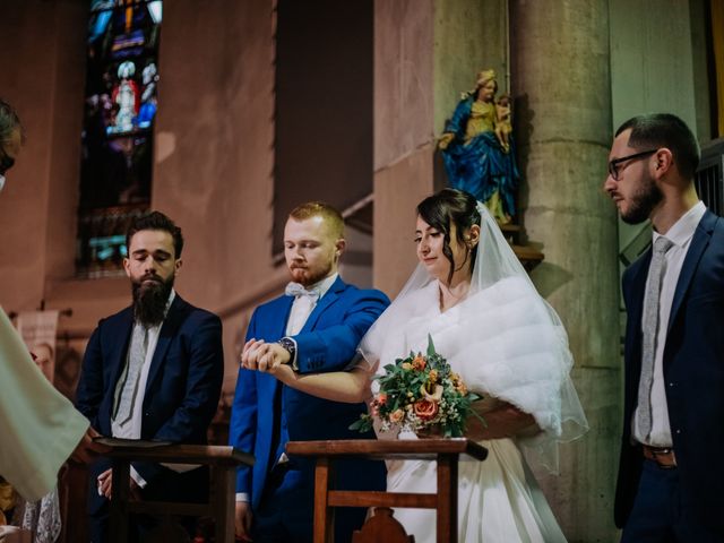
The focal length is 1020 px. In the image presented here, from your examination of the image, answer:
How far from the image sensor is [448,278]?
380 centimetres

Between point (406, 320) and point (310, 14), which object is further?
point (310, 14)

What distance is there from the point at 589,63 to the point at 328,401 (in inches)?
135

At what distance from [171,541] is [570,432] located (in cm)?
147

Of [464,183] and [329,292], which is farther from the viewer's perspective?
[464,183]

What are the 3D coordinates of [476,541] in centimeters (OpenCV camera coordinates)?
(38, 90, 339)

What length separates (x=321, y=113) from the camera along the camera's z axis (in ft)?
29.6

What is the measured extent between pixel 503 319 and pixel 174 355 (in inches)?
57.8

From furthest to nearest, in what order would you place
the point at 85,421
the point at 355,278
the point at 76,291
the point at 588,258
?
the point at 76,291 > the point at 355,278 > the point at 588,258 > the point at 85,421

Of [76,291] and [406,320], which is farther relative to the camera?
[76,291]

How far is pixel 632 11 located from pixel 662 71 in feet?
1.48

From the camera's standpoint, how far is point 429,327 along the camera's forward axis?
374 cm

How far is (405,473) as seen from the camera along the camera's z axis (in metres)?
3.71

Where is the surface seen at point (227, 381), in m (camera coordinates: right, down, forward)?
(-1.18, 0.97, 9.01)

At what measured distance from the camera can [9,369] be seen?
3.01 metres

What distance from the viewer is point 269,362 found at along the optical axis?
3508 millimetres

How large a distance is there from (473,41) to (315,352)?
3738 millimetres

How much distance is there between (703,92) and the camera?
685cm

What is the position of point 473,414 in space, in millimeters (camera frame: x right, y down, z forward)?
(374, 481, 3428)

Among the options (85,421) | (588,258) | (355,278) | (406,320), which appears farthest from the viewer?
(355,278)

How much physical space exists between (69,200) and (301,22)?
124 inches

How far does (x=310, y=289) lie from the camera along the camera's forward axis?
4.20m

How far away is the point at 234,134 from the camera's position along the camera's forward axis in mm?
9688
